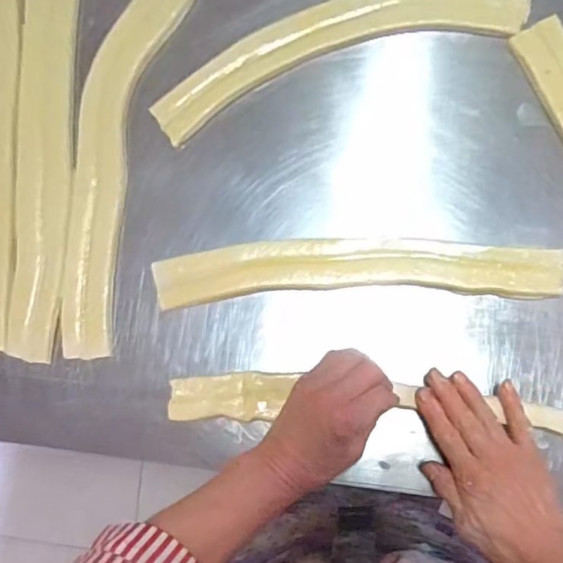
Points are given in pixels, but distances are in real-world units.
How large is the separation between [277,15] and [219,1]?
0.05 m

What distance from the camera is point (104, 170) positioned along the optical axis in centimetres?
55.0

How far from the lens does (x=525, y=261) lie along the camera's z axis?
47.7 centimetres

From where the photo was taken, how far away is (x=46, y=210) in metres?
0.55

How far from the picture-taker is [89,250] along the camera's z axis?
21.16 inches

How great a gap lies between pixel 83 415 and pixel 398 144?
0.37m

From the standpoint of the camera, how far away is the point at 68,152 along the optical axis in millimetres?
556

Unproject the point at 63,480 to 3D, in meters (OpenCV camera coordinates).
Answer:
(-0.629, 0.585, 1.578)

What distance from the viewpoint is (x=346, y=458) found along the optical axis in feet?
1.34

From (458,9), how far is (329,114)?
0.442 feet

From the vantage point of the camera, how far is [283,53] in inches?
21.97

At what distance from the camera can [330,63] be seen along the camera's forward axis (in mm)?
549

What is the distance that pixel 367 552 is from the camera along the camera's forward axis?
36.8cm

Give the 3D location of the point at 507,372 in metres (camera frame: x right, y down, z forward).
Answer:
(0.198, 0.082, 0.477)

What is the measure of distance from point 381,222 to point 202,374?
0.21 m

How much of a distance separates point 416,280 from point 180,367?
222 millimetres

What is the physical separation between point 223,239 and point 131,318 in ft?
0.36

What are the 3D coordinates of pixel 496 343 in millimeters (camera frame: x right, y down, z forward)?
(190, 58, 486)
